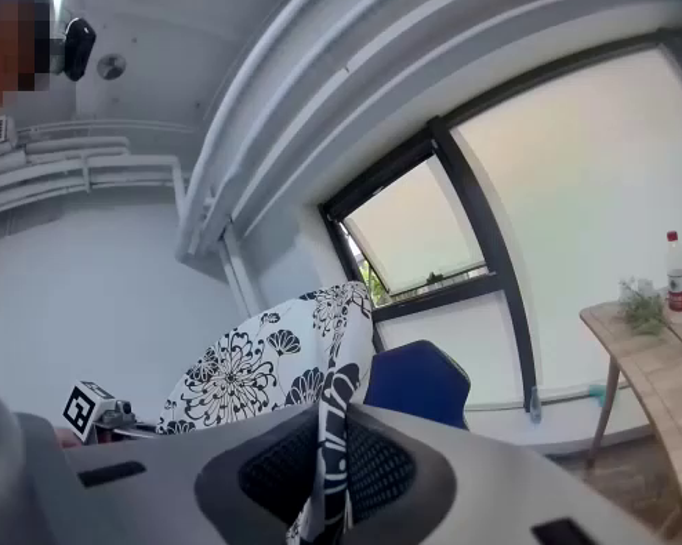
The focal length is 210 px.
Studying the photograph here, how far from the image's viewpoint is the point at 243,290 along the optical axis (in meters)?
1.42

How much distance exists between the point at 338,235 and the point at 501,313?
1.03 m

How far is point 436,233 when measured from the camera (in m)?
1.11

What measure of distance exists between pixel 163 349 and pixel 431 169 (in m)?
2.15

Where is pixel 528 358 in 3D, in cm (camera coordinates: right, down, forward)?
(91.7, 39.0, 76.3)

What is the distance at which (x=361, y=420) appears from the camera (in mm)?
81

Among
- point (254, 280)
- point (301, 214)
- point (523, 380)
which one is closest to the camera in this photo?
point (523, 380)

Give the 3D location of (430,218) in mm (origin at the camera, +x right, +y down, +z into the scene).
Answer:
(496, -308, 1117)

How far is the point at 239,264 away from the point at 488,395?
1.86 m

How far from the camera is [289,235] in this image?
3.875 feet

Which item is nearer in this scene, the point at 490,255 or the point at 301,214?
the point at 490,255

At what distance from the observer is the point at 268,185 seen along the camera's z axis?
3.865 ft

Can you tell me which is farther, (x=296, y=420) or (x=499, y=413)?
(x=499, y=413)

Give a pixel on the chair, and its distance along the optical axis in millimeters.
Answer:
[421, 382], 586 millimeters

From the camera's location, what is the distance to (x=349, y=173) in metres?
1.18

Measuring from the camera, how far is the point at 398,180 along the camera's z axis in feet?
3.79

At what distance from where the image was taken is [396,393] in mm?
611

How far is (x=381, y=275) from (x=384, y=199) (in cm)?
48.7
